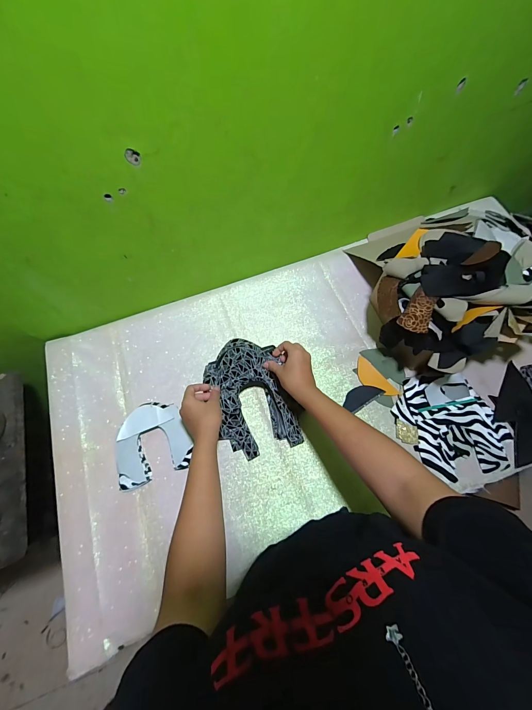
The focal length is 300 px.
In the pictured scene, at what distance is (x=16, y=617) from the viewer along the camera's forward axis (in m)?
1.070

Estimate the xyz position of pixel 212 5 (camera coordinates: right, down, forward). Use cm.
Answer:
(-5.8, -37.5, 32.1)

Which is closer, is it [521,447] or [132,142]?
[132,142]

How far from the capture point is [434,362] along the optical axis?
52.9 centimetres

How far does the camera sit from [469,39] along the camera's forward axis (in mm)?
445

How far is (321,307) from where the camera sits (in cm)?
71.0

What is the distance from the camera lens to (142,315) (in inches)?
28.27

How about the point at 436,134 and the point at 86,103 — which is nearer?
the point at 86,103

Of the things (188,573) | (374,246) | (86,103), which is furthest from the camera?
(374,246)

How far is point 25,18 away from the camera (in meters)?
0.291

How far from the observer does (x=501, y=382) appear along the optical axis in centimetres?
61.4

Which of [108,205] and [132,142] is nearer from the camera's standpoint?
[132,142]

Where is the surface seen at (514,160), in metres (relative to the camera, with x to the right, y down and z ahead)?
(0.591, -0.462, 0.711)

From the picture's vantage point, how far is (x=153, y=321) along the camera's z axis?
71.1 centimetres

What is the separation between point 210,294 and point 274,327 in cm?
18.1

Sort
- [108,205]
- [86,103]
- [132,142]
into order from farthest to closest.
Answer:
1. [108,205]
2. [132,142]
3. [86,103]

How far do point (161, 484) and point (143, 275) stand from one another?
0.423 m

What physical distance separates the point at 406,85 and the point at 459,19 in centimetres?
8.4

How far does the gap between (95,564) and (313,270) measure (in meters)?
0.741

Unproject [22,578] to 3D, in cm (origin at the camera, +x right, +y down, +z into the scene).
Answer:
(-90.0, 82.8, 110.6)

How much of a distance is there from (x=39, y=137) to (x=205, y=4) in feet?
0.815

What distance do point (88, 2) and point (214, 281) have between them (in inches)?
18.16

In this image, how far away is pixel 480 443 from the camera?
1.848 ft
